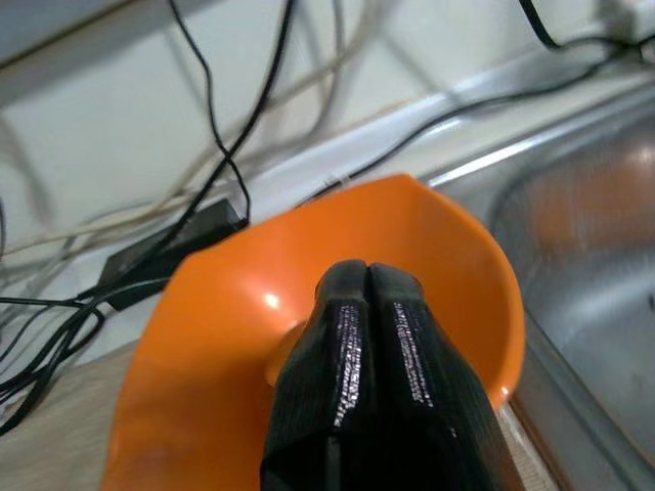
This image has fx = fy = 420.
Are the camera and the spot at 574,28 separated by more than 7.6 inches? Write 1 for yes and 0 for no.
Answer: 1
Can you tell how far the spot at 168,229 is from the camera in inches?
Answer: Measured from the camera, the spot at 168,229 is 14.5 inches away.
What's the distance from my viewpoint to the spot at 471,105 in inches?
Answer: The depth of the spot at 471,105 is 15.0 inches.
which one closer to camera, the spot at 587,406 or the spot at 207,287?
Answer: Checking the spot at 587,406 against the spot at 207,287, the one with less depth is the spot at 587,406.
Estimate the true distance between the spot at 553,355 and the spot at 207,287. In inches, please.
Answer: Taking depth into account, the spot at 553,355 and the spot at 207,287 are 7.6 inches apart.
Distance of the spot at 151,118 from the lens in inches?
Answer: The spot at 151,118 lies at roughly 13.8 inches from the camera.
